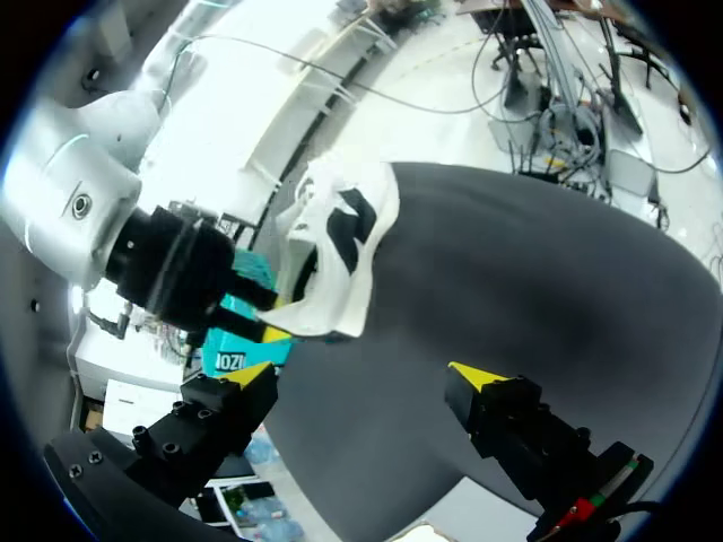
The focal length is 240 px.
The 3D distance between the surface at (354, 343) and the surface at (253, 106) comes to 3.15 m.
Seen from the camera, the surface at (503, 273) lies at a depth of 0.24 m.
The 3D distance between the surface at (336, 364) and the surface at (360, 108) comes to 2.74 m.
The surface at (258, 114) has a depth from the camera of 2.25 m.
